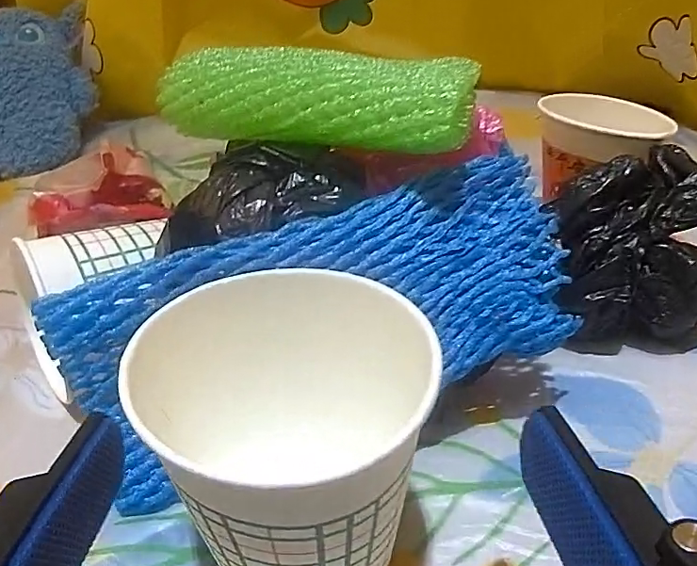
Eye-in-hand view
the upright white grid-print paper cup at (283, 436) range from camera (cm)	15
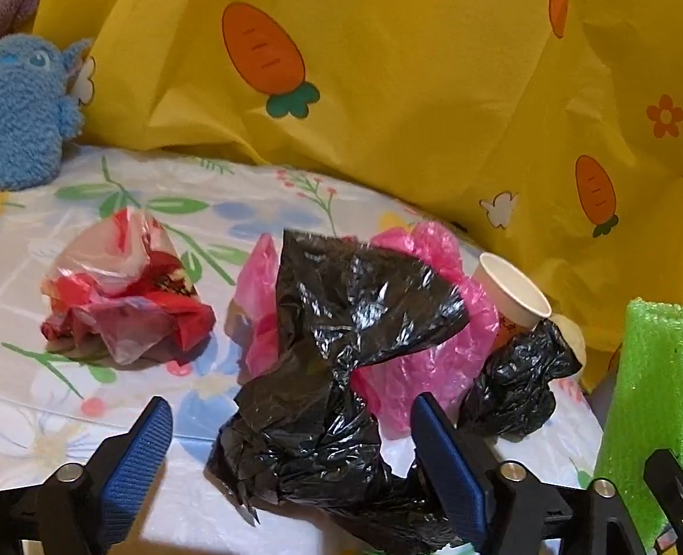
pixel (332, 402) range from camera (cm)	11
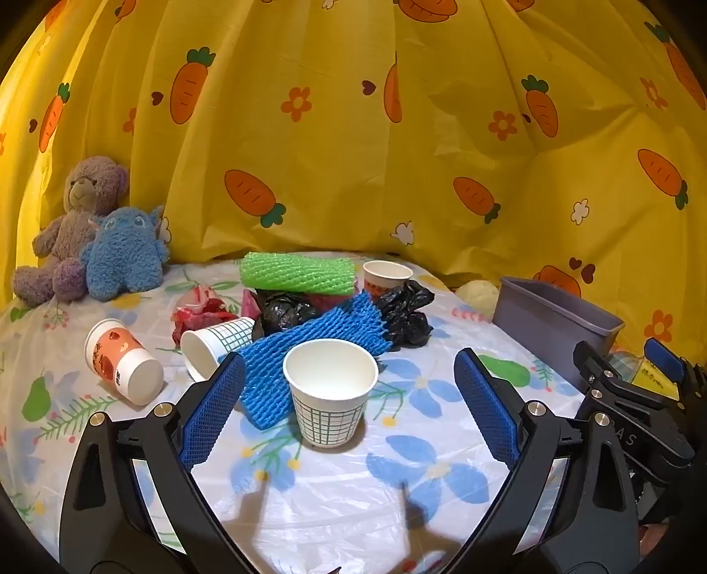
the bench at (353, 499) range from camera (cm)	15
